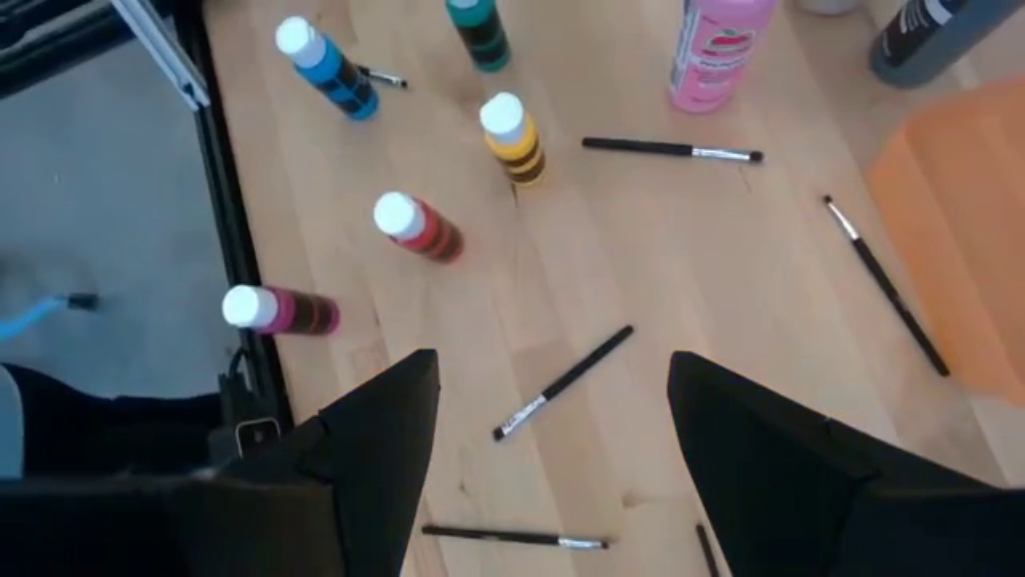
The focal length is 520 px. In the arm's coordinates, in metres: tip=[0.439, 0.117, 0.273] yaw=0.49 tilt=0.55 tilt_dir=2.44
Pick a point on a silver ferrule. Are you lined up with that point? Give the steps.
Silver ferrule: pixel (538, 401)
Where the gripper would land: (608, 364)
Offset right in the picture ~ -0.052 m
Offset up in the picture ~ -0.028 m
Picture right, in the arm's axes = (cos(yaw), sin(yaw)) = (cos(0.49), sin(0.49)) = (0.882, 0.471)
Picture up, in the arm's axes = (-sin(yaw), cos(yaw)) = (-0.471, 0.882)
Move = offset right * picture right + offset up * picture up = -0.052 * (0.882, 0.471) + (-0.028) * (-0.471, 0.882) = (-0.033, -0.049) m
Target = tip + move = (0.439, 0.117) + (-0.033, -0.049) = (0.406, 0.068) m
Distance to move = sqrt((-0.033)**2 + (-0.049)**2) = 0.059 m
Lined up (within 0.02 m)? 0.059 >= 0.02, so no
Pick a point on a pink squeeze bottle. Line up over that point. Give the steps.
Pink squeeze bottle: pixel (716, 56)
Where the gripper would land: (608, 364)
Offset right in the picture ~ 0.072 m
Offset up in the picture ~ 0.187 m
Picture right, in the arm's axes = (cos(yaw), sin(yaw)) = (cos(0.49), sin(0.49)) = (0.882, 0.471)
Picture up, in the arm's axes = (-sin(yaw), cos(yaw)) = (-0.471, 0.882)
Move = offset right * picture right + offset up * picture up = 0.072 * (0.882, 0.471) + 0.187 * (-0.471, 0.882) = (-0.025, 0.199) m
Target = tip + move = (0.439, 0.117) + (-0.025, 0.199) = (0.414, 0.316) m
Distance to move = sqrt((-0.025)**2 + 0.199**2) = 0.201 m
Already lined up (within 0.02 m)? 0.201 >= 0.02, so no
